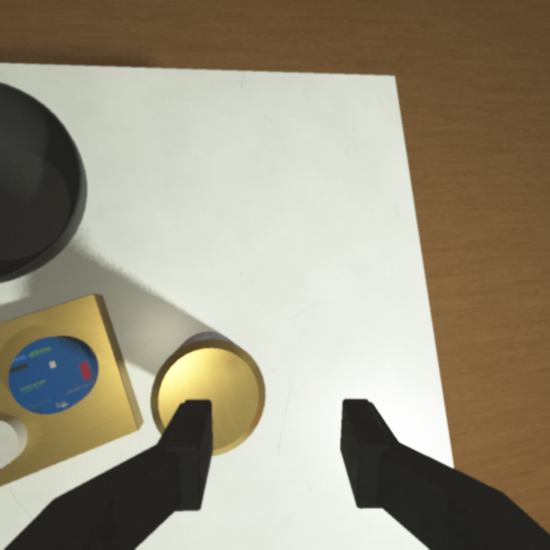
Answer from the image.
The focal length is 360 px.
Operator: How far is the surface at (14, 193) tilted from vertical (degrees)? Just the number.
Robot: 90
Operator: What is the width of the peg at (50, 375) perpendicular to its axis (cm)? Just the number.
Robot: 5.0
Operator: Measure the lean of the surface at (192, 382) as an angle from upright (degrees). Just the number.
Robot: 90
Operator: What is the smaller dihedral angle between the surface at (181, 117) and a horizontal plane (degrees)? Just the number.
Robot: 0
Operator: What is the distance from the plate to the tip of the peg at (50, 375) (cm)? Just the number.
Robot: 1.6
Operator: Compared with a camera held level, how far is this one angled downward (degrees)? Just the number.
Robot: 77
